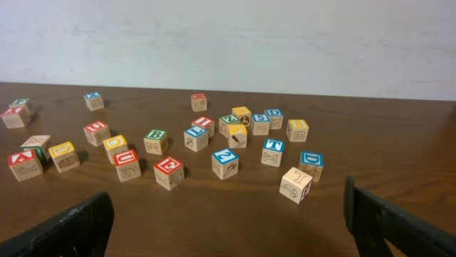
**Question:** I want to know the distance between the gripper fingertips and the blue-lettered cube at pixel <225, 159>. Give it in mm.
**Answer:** 236 millimeters

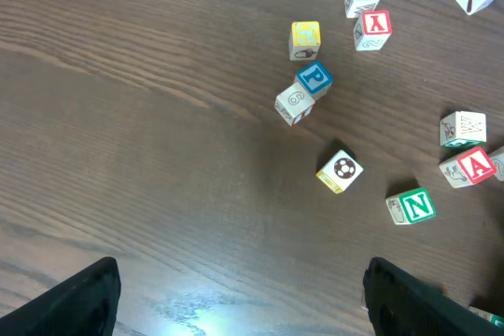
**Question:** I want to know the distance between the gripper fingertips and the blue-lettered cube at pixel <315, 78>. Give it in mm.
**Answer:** 275 millimeters

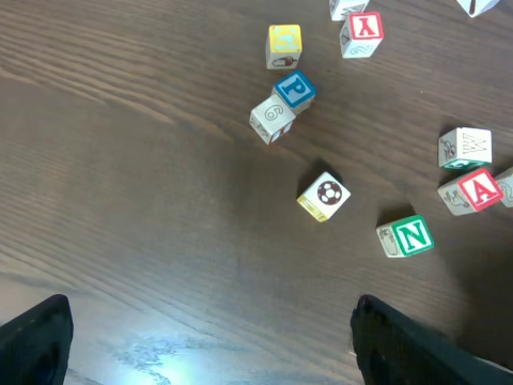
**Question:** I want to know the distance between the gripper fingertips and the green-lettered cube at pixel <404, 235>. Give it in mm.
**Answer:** 259 millimeters

